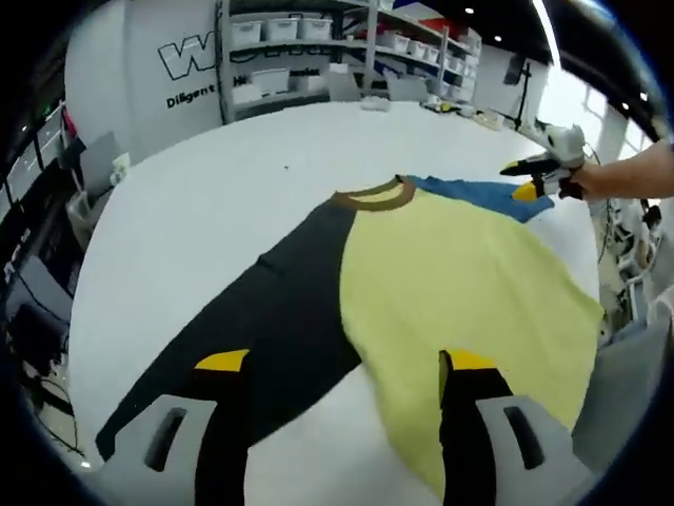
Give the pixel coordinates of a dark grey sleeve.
column 263, row 327
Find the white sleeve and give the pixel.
I don't see a white sleeve.
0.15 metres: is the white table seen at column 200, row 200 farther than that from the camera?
Yes
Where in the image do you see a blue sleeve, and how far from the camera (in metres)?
column 479, row 195, 0.347 metres
